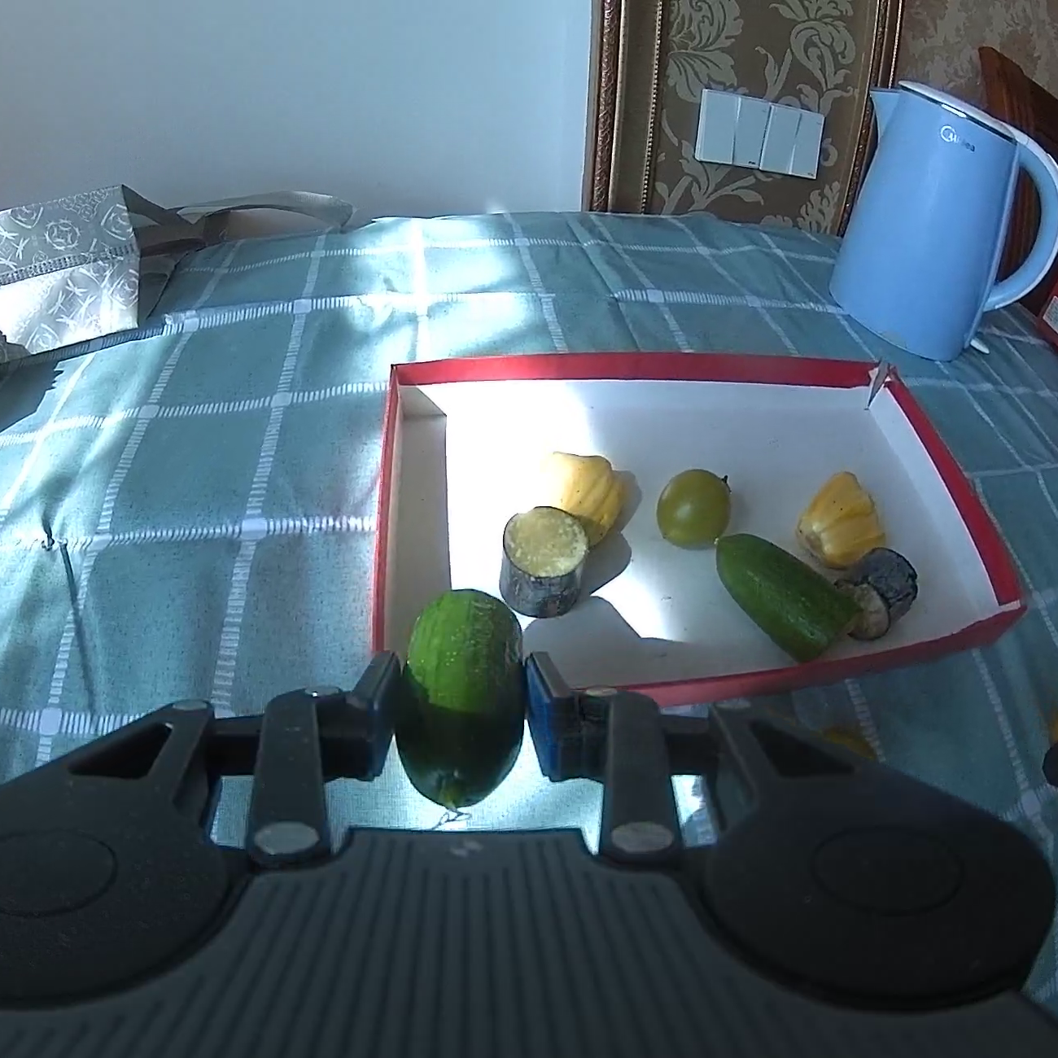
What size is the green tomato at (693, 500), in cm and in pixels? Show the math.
True size ≈ 3.5 cm
Opposite edges: (693, 469), (693, 547)
Apparent size = 547 - 469 = 78 px
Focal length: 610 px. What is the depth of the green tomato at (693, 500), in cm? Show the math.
Depth = focal length · true size / apparent size = 610 · 3.5 / 78 = 27.4 cm
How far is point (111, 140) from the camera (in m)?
0.507
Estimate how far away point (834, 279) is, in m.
0.457
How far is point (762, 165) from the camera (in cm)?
56.7
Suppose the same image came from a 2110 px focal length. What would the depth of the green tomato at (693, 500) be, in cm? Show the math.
Depth = focal length · true size / apparent size = 2110 · 3.5 / 78 = 94.7 cm
